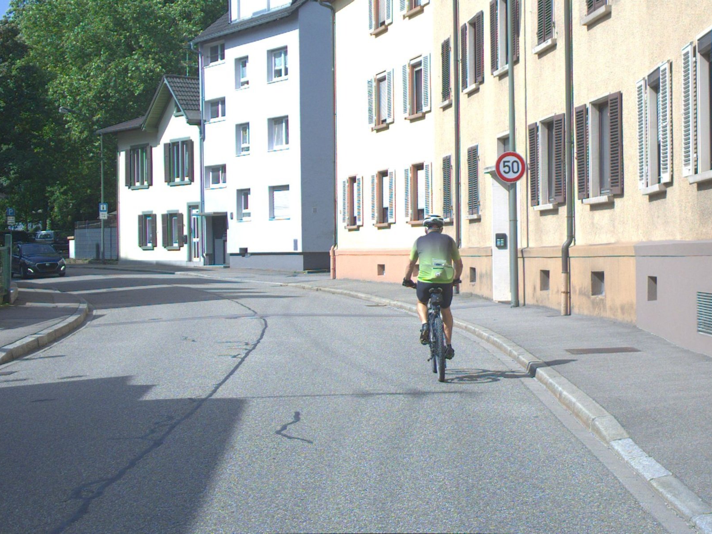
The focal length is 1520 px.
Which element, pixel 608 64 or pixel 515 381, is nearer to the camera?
pixel 515 381

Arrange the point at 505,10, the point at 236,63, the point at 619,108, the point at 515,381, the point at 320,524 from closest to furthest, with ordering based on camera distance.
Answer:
the point at 320,524 → the point at 515,381 → the point at 619,108 → the point at 505,10 → the point at 236,63

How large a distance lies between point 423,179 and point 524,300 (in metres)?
11.0

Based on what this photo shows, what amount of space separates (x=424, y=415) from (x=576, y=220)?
13.4 metres

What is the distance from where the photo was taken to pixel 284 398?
48.5 ft

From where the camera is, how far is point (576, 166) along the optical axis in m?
26.0

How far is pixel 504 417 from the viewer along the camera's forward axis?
13.4 metres

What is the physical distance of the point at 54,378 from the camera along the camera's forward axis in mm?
18608

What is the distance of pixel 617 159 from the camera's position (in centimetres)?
2422

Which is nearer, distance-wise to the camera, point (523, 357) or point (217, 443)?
point (217, 443)

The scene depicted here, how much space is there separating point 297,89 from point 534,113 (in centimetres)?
3354

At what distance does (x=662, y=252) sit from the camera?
20.4 m

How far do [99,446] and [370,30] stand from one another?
37.1 m

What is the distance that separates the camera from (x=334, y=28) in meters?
61.5

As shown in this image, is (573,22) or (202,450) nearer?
(202,450)

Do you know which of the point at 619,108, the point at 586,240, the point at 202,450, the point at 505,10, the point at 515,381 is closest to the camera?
the point at 202,450

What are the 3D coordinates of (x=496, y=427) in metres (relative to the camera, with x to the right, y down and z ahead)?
(1.17, 1.32, 12.65)

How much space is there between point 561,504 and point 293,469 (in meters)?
2.02

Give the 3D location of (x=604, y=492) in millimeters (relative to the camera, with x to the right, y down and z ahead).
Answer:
(1551, 1396, 9489)

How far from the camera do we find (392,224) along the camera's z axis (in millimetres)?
45192

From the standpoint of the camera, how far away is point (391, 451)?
11053 mm

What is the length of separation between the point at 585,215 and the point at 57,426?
46.1ft

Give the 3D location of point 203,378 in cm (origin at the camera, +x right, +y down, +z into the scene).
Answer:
(-170, 123, 1696)
